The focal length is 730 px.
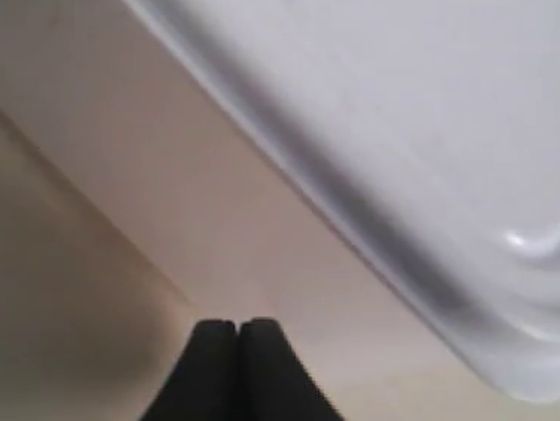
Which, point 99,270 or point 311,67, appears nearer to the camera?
point 311,67

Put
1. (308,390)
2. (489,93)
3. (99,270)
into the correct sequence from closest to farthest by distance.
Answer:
(308,390) < (489,93) < (99,270)

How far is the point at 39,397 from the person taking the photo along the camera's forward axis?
0.128m

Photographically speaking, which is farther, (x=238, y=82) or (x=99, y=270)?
(x=99, y=270)

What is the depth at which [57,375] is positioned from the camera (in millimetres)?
131

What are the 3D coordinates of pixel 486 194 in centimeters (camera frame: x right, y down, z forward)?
(2.9, -0.2, 10.8)

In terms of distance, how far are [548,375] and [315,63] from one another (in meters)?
0.052

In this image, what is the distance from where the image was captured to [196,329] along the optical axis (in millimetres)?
112

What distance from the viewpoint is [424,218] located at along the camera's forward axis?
0.100 m

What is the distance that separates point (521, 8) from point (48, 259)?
0.317 feet

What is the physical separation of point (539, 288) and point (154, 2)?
2.58 inches

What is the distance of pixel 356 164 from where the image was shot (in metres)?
0.097

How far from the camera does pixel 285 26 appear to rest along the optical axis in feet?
0.326

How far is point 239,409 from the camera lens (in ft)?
0.327

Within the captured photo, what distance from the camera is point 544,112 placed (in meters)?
0.122

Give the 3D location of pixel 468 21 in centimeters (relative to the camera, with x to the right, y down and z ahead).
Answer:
(3.0, -3.1, 12.1)

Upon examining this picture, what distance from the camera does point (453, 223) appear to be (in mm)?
102

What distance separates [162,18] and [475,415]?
0.125 metres

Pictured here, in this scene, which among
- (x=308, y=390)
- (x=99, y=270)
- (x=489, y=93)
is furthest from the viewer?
(x=99, y=270)

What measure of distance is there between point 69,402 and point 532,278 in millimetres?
80

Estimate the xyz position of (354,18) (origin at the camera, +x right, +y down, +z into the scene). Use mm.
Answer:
(11, -28, 107)

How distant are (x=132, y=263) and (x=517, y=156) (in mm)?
75
